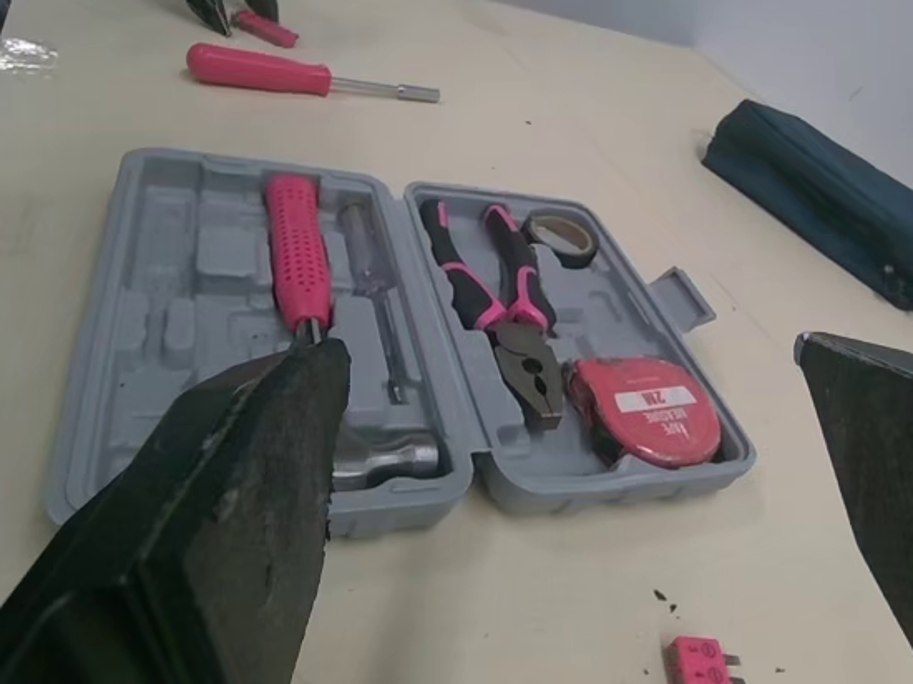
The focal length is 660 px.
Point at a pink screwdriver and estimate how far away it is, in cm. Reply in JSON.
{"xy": [211, 62], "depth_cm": 40.4}
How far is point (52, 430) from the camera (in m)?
0.204
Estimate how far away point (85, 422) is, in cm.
19.3
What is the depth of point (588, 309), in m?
0.339
